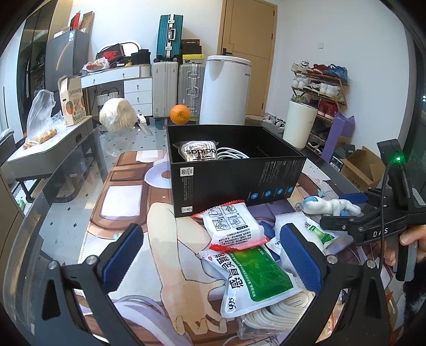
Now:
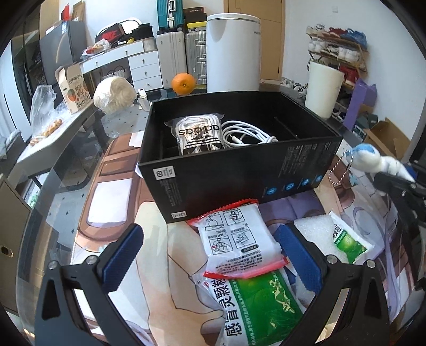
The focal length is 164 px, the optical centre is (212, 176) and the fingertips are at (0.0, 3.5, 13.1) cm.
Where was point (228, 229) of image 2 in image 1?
[226, 216]
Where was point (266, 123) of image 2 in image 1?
[250, 151]
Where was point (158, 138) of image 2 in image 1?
[170, 154]
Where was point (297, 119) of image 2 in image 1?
[274, 147]
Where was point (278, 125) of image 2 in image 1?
[260, 152]
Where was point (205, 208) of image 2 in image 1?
[205, 206]
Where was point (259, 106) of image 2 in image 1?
[245, 138]
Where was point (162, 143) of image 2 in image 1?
[171, 159]
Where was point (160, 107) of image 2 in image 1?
[171, 130]
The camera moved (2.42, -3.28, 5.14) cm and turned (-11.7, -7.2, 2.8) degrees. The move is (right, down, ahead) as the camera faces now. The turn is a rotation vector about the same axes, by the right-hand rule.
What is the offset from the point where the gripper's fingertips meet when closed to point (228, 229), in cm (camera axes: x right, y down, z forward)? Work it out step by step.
Same point in image 1: (226, 216)
Lens distortion: small
Corrected for the turn = (226, 216) rotated by (11.7, 7.2, -2.8) degrees = (248, 181)
Disparity in y = 181 - 229 = -48 px
Pixels from centre = 181 - 176 = 5 px
Depth = (focal length × move down - pixels from centre × move ahead) / disparity = (164 × (-3.28) - 5 × 5.14) / (-48) = (-537.92 - 25.7) / (-48) = -563.62 / (-48) = 11.7 cm
Right of the camera ≈ 1.3 cm
Down from the camera ≈ 3.9 cm
Offset = (right, down, depth) - fingertips = (1.3, 3.9, 11.7) - (0.0, 3.5, 13.1) = (1.3, 0.4, -1.4) cm
Between the fingers? yes
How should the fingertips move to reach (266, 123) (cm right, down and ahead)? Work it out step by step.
Same point in image 1: (250, 151)
Lens distortion: too large to triangulate
Estimated depth ≈ 22.5 cm
Right of the camera ≈ 8.1 cm
Down from the camera ≈ -7.8 cm
Offset = (right, down, depth) - fingertips = (8.1, -7.8, 22.5) - (0.0, 3.5, 13.1) = (8.1, -11.3, 9.4) cm
Between the fingers? no
